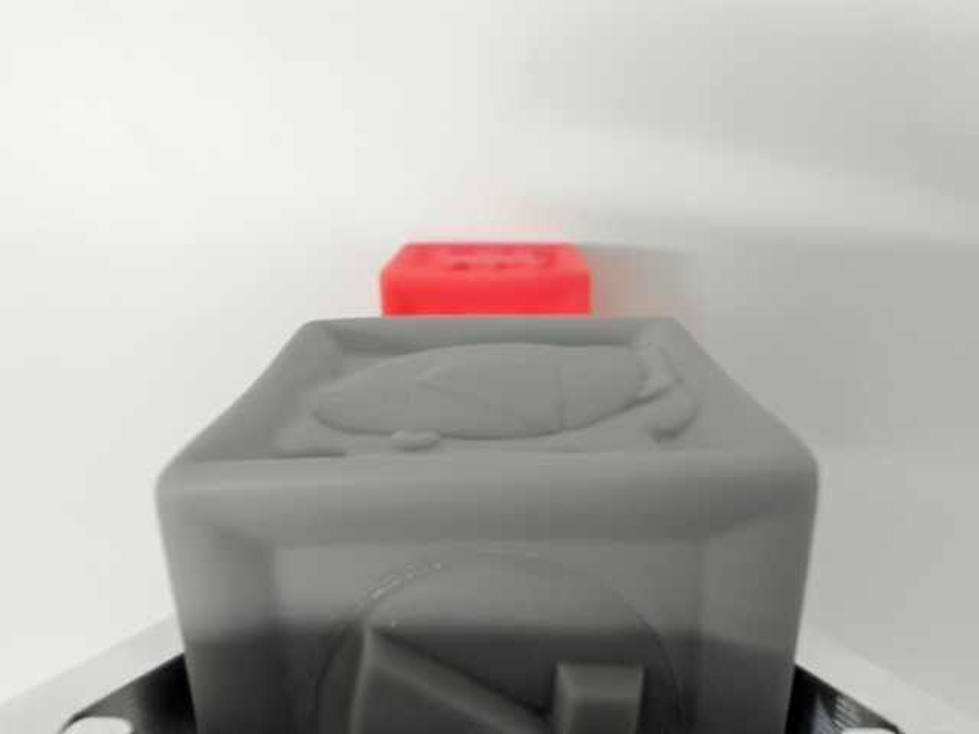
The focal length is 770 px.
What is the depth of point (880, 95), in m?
0.233
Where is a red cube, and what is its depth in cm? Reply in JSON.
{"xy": [433, 276], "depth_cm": 19.9}
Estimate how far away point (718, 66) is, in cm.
23.1
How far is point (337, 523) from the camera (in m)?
0.068
